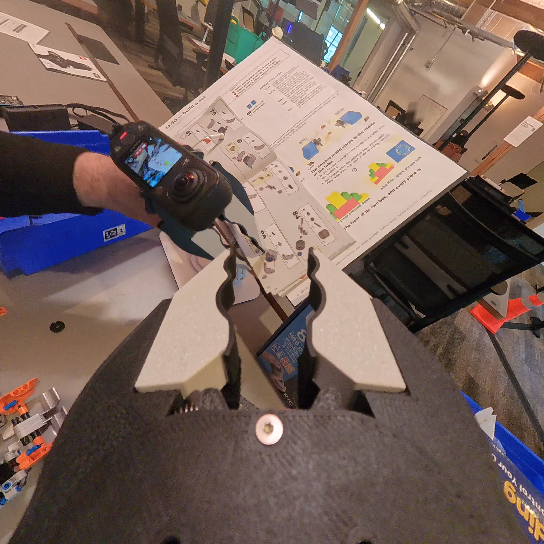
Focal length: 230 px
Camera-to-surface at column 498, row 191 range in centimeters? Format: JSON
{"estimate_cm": 299.6}
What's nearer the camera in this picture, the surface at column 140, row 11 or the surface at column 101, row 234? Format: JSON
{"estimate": "surface at column 101, row 234"}
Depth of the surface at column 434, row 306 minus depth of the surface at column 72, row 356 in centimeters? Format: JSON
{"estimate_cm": 93.9}
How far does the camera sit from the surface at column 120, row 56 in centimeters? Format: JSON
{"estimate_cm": 108.4}
